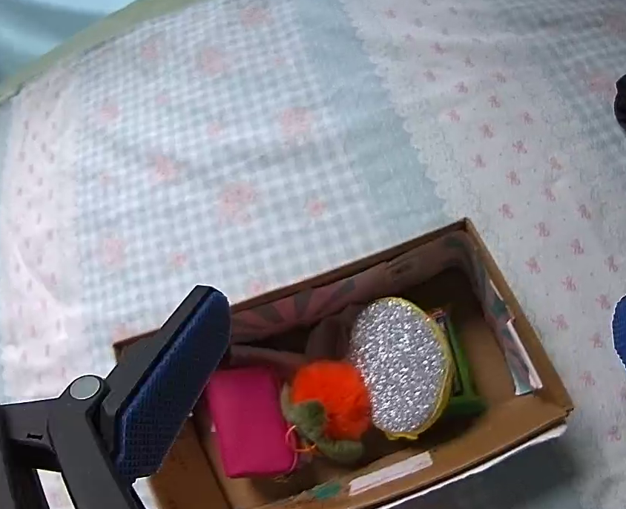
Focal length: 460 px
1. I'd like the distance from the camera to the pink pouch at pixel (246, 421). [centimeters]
It's about 36.5 cm away.
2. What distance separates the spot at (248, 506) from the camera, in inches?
Depth: 15.0 in.
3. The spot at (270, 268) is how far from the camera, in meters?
I'd estimate 0.455 m.
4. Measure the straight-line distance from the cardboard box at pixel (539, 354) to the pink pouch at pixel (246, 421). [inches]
roughly 9.3 in
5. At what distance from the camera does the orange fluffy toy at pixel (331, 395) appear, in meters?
The orange fluffy toy at pixel (331, 395) sits about 0.345 m away.
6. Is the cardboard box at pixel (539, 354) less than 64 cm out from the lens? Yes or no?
yes
